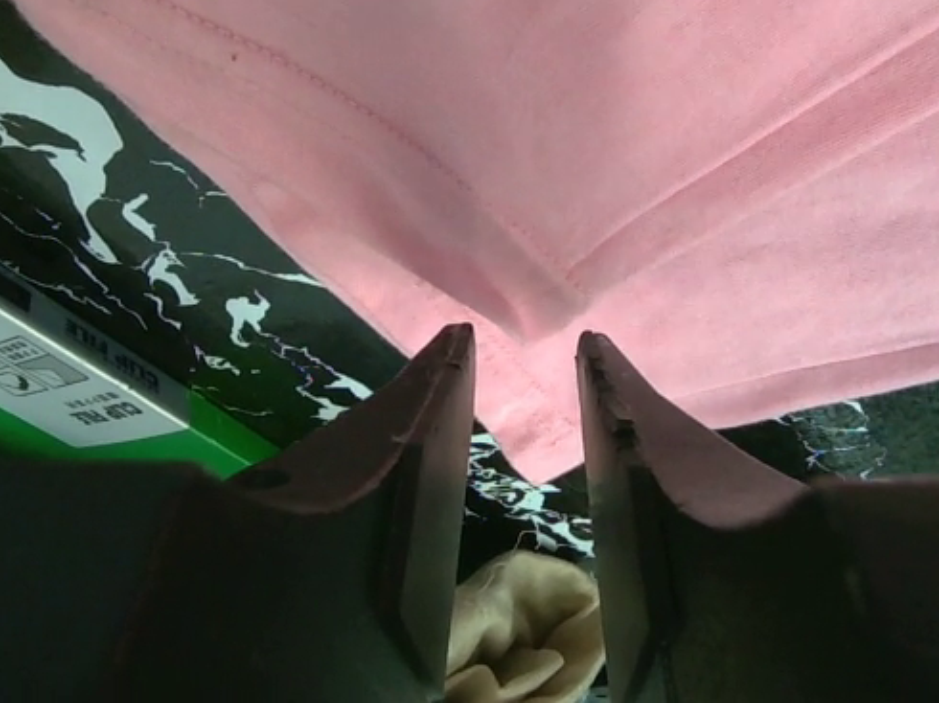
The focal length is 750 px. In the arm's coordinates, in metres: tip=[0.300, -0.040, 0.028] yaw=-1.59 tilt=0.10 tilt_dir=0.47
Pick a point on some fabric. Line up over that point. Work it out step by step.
Fabric: at (748, 79)
Where the gripper would land: (531, 278)
Error right in the picture: about 0.036 m
Error up in the picture: about 0.053 m
Picture right, in the arm's axes = (cos(yaw), sin(yaw)) = (cos(-1.59), sin(-1.59)) = (-0.019, -1.000)
Picture up, in the arm's axes = (-sin(yaw), cos(yaw)) = (1.000, -0.019)
Move = error right * picture right + error up * picture up = 0.036 * (-0.019, -1.000) + 0.053 * (1.000, -0.019) = (0.052, -0.037) m
New position = tip + move = (0.300, -0.040) + (0.052, -0.037) = (0.352, -0.077) m
Length of the move = sqrt(0.052^2 + (-0.037)^2) = 0.064 m
Lined up before moving (within 0.02 m)? 0.064 >= 0.02, so no
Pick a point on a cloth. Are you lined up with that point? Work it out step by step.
Cloth: at (526, 640)
Where the gripper would land: (531, 278)
Error right in the picture: about 0.000 m
Error up in the picture: about -0.168 m
Picture right, in the arm's axes = (cos(yaw), sin(yaw)) = (cos(-1.59), sin(-1.59)) = (-0.019, -1.000)
Picture up, in the arm's axes = (-sin(yaw), cos(yaw)) = (1.000, -0.019)
Move = error right * picture right + error up * picture up = 0.000 * (-0.019, -1.000) + (-0.168) * (1.000, -0.019) = (-0.168, 0.003) m
New position = tip + move = (0.300, -0.040) + (-0.168, 0.003) = (0.132, -0.037) m
Length of the move = sqrt((-0.168)^2 + 0.003^2) = 0.168 m
Lined up (within 0.02 m)? 0.168 >= 0.02, so no
